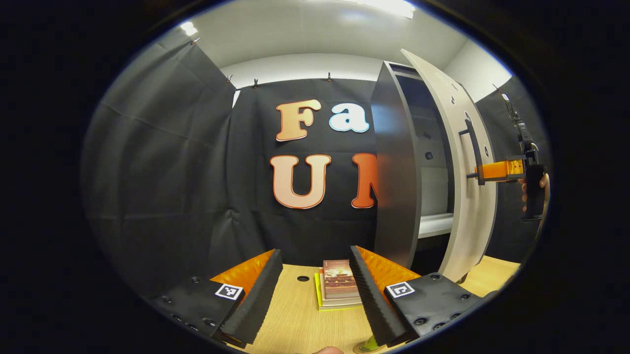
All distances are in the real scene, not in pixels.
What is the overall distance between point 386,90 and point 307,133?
494 mm

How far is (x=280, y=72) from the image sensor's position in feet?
3.576

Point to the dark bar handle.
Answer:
(475,146)

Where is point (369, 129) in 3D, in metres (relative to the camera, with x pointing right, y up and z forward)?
(0.305, 0.301, 0.778)

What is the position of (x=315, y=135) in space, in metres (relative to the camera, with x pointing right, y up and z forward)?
(0.011, 0.259, 0.818)

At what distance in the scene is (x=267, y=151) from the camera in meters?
0.850

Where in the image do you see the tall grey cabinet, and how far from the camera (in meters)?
(393, 172), 0.470 meters

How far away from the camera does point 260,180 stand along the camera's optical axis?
84.4 centimetres

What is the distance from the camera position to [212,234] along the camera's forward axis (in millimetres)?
607

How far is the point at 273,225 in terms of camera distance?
80.7 cm

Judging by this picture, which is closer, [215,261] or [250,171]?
[215,261]

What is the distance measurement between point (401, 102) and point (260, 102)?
0.882 meters

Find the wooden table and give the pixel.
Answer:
(295, 319)

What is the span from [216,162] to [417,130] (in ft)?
3.391

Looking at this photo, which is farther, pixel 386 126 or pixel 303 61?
pixel 303 61

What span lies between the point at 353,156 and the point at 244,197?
63.4cm

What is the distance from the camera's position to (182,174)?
483 millimetres

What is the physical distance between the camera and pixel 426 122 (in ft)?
1.939

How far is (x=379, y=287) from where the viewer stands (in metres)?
0.070

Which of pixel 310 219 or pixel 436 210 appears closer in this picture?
pixel 436 210
